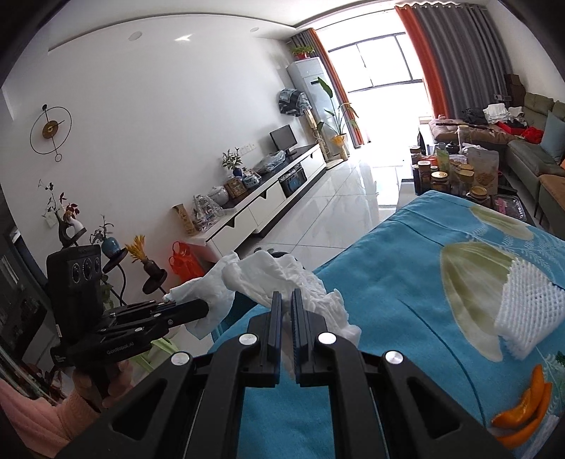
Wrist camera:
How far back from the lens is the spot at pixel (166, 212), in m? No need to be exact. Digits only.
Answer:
1.6
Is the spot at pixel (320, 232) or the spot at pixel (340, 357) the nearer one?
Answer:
spot at pixel (340, 357)
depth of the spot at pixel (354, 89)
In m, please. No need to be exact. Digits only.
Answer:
3.0
